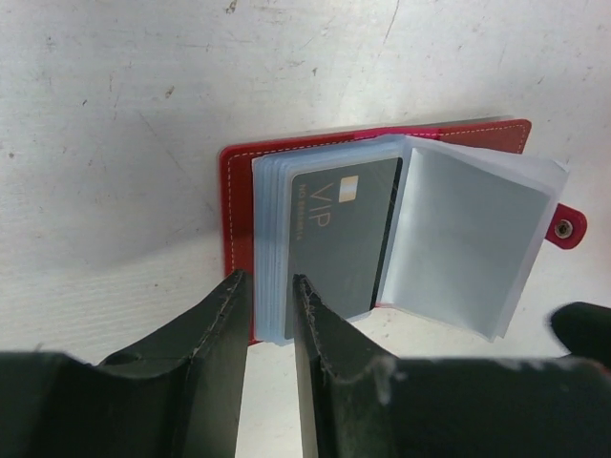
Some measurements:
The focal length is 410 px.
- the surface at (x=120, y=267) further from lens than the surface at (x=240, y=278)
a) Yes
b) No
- a) Yes
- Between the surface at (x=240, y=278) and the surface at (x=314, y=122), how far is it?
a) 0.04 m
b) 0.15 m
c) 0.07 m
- c) 0.07 m
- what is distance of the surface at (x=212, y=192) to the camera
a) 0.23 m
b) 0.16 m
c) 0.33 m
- b) 0.16 m
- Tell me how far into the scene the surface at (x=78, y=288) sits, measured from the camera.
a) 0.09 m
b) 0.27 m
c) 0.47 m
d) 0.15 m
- d) 0.15 m
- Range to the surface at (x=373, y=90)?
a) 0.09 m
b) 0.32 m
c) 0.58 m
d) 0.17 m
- d) 0.17 m
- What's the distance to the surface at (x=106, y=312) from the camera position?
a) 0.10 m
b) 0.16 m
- b) 0.16 m
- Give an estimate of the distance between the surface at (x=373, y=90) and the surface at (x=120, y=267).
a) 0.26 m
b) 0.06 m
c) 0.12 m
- c) 0.12 m
